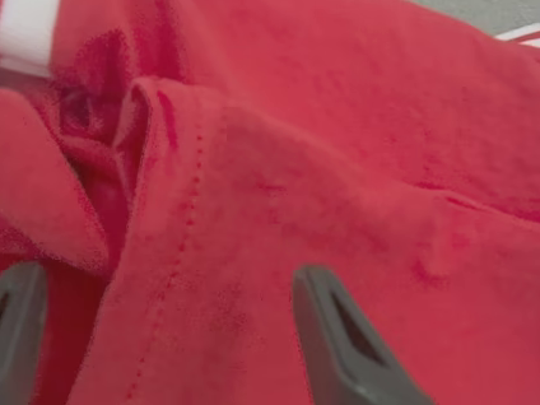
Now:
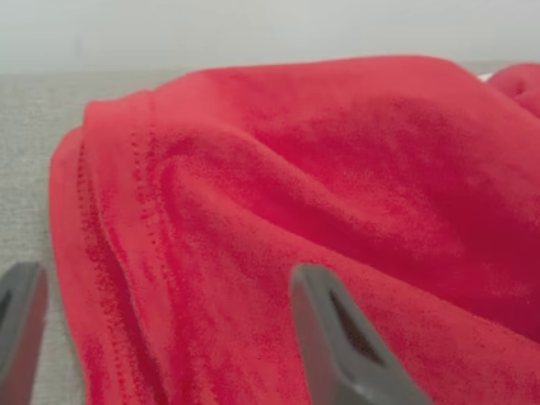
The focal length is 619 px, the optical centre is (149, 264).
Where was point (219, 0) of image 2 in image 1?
out of view
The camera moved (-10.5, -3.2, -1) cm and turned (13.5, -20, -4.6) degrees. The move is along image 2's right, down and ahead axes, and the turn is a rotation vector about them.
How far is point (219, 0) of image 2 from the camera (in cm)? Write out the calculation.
In image 1: out of view, so can't triangulate
Depth ≈ 48.2 cm
